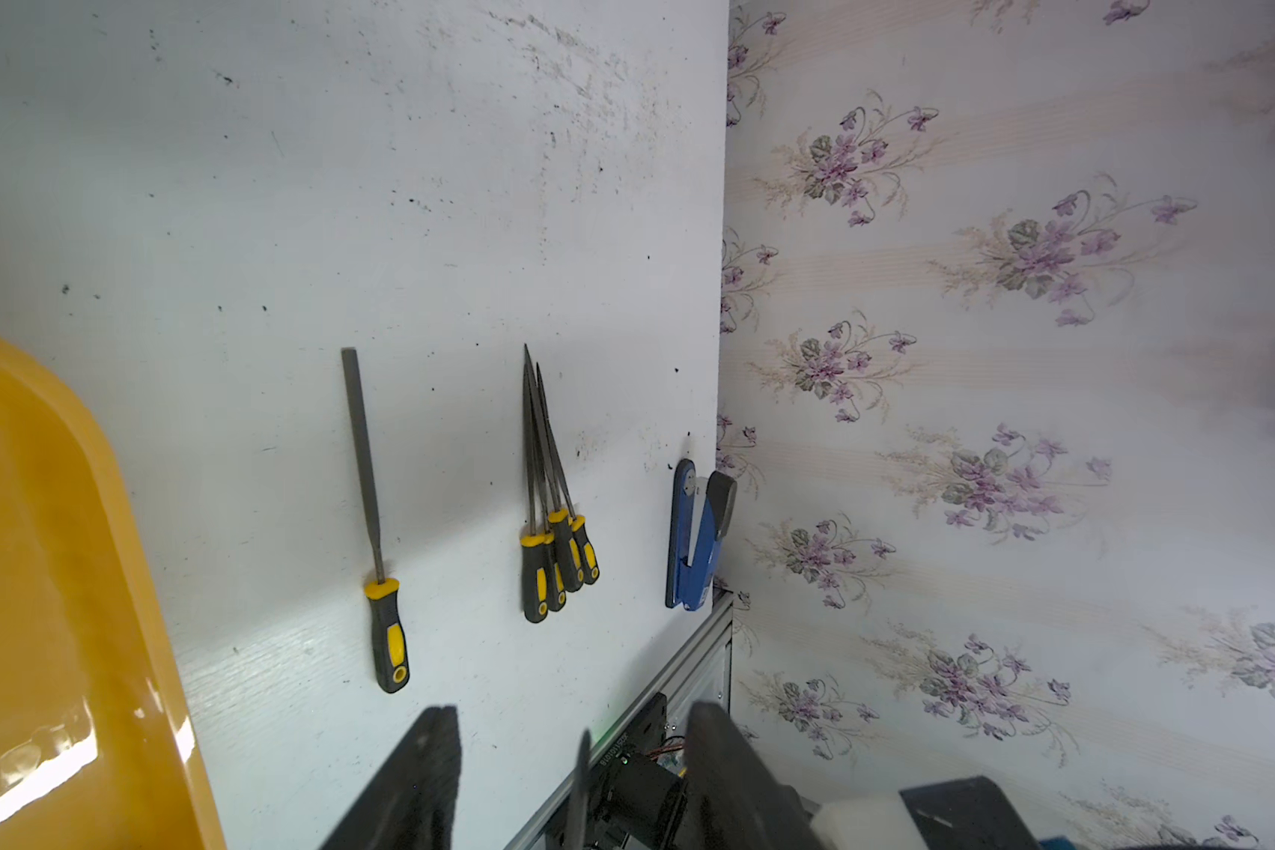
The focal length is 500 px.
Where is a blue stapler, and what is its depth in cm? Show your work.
Position in the image: (693, 559)
Edges: (686, 608), (705, 478)
Size in pixels = √((705 − 686)² + (608 − 478)²) = 131 px
True size ≈ 13.9 cm
Distance from the camera = focal length × true size / size in pixels = 500 × 13.9 / 131 = 53.1 cm
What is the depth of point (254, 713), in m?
0.237
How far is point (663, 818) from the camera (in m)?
0.462
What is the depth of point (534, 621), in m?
0.374
